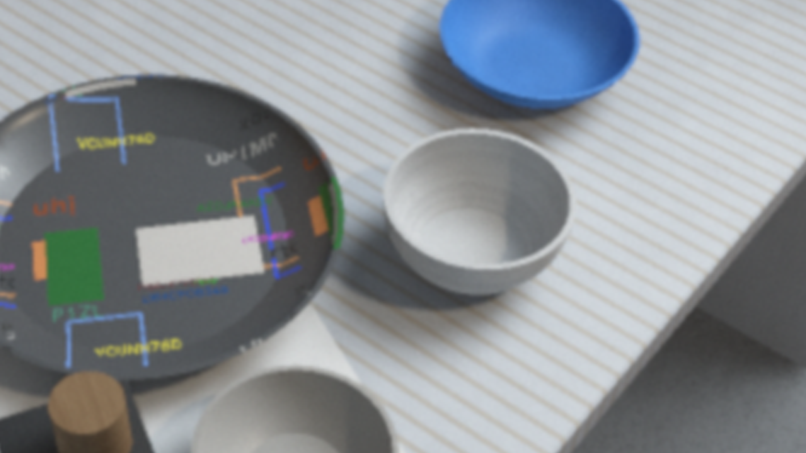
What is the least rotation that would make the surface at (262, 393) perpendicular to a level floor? about 31°
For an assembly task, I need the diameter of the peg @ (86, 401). about 3.6 cm
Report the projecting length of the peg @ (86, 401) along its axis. about 3.7 cm
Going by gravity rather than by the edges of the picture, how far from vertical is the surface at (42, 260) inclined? about 90°
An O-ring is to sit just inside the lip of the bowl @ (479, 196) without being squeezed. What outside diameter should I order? about 10.0 cm
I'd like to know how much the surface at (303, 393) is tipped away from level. about 56°
